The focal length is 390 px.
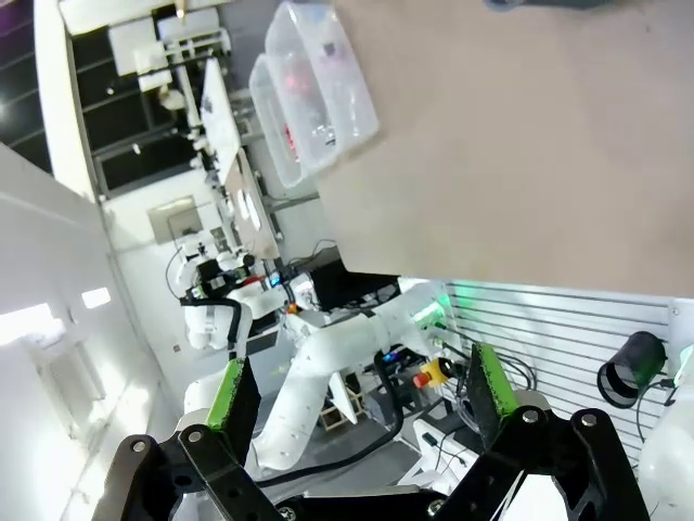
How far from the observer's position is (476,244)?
59.0 centimetres

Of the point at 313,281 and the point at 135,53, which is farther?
the point at 135,53

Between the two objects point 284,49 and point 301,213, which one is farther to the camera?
point 301,213

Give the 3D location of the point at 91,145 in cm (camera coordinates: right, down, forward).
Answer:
(-398.2, -190.0, 498.4)

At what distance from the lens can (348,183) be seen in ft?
3.042

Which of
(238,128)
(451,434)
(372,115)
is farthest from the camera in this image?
(238,128)

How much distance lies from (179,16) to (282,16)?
5.499 m

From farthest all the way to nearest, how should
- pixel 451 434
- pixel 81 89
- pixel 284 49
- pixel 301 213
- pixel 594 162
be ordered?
pixel 81 89, pixel 301 213, pixel 451 434, pixel 284 49, pixel 594 162

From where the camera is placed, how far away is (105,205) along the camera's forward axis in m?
5.183

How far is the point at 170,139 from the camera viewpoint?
18.041 ft

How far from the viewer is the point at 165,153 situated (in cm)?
549.3

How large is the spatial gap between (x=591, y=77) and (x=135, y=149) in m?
6.314

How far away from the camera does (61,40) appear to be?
423.4 centimetres

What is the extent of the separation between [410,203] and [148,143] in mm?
5946

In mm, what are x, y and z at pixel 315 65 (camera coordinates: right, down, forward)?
(-76, -474, 835)

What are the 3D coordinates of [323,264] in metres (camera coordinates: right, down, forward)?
(-0.133, -0.022, 2.177)

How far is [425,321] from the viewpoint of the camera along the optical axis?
99.3 cm

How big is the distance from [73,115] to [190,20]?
90.09 inches

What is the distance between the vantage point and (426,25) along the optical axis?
483 millimetres

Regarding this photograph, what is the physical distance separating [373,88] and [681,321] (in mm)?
652

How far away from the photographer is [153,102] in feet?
17.415

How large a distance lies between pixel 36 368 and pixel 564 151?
3838mm

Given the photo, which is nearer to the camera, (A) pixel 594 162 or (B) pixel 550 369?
(A) pixel 594 162
